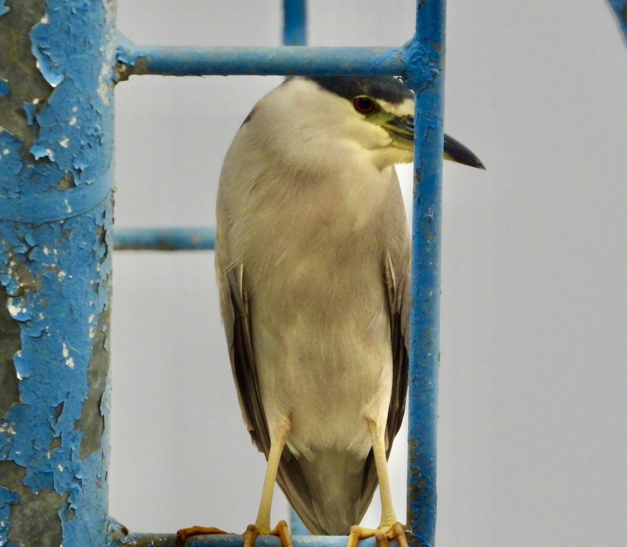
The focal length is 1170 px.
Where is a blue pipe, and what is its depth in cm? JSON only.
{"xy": [257, 59], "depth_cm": 94.3}
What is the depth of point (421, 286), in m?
0.987
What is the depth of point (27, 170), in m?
0.918
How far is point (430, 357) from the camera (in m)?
0.996
